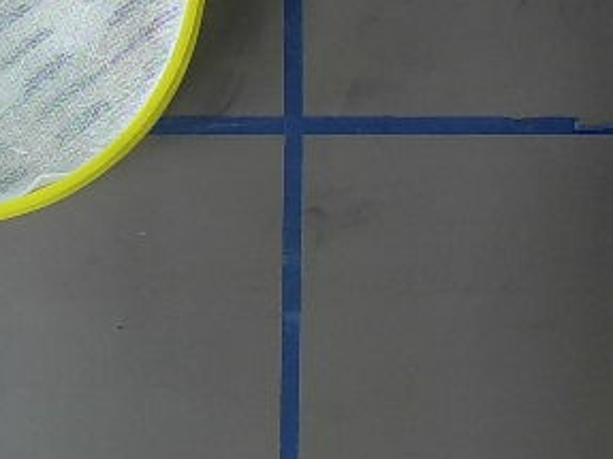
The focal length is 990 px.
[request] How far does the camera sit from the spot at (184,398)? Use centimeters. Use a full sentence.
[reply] From the viewpoint of this photo, the spot at (184,398) is 54.2 cm away.
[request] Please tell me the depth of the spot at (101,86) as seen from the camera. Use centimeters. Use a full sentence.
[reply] Looking through the camera, the spot at (101,86) is about 42.9 cm away.
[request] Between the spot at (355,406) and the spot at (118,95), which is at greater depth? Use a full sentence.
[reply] Of the spot at (355,406) and the spot at (118,95), the more distant from the viewpoint is the spot at (355,406).
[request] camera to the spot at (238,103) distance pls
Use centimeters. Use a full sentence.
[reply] The spot at (238,103) sits 52.2 cm from the camera.
